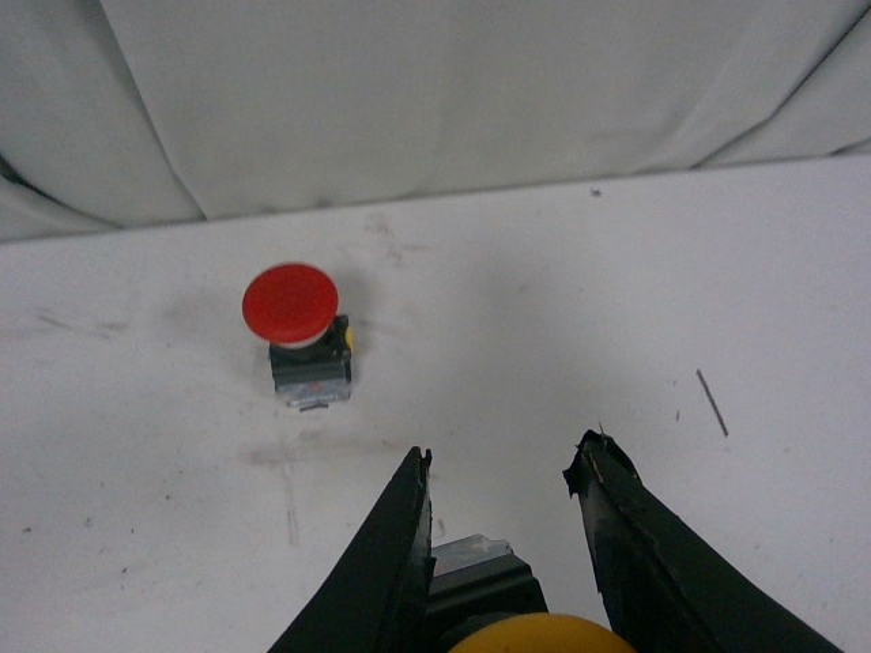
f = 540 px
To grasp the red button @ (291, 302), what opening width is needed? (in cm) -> roughly 3.8cm
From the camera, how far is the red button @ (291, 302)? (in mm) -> roughly 220mm
